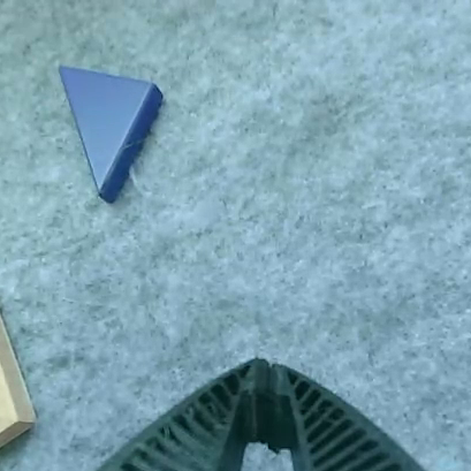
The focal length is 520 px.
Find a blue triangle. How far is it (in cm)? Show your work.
Position in the image: (112, 115)
Endpoints: (80, 136), (158, 110)
Size in the image = √((158 − 80)² + (136 − 110)²) = 82 px
True size ≈ 3.0 cm
Depth = focal length × true size / size in the image = 520 × 3.0 / 82 = 19.0 cm
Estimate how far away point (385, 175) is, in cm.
16.9
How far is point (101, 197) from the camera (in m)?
0.185
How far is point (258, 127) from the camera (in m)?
0.186
